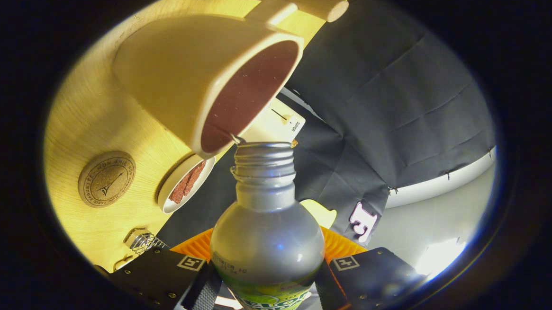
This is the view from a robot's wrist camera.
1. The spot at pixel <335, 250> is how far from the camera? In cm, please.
approx. 7.8 centimetres
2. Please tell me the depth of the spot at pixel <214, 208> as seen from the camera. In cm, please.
approx. 58.4 centimetres
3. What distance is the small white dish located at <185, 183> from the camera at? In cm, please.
approx. 31.5 centimetres
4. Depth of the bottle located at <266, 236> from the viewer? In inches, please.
approx. 2.5 inches
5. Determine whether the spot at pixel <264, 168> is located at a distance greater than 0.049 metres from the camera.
yes
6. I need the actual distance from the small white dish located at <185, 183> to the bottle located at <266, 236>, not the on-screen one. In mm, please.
approx. 328 millimetres
